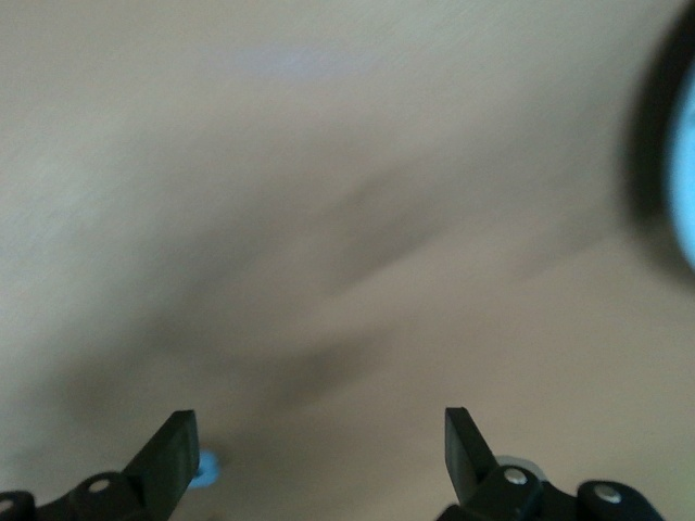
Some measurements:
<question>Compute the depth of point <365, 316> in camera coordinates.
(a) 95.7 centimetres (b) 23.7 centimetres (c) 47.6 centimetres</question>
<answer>(b) 23.7 centimetres</answer>
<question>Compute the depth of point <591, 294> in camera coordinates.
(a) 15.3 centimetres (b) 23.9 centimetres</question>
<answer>(b) 23.9 centimetres</answer>
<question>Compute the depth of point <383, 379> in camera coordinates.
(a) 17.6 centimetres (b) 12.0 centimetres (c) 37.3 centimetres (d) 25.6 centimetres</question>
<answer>(d) 25.6 centimetres</answer>
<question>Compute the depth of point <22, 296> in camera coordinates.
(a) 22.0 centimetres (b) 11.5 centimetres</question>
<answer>(a) 22.0 centimetres</answer>
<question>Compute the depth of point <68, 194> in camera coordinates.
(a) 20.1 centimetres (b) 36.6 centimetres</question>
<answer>(a) 20.1 centimetres</answer>
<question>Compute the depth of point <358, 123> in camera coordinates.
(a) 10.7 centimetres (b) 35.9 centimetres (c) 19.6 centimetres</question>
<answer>(c) 19.6 centimetres</answer>
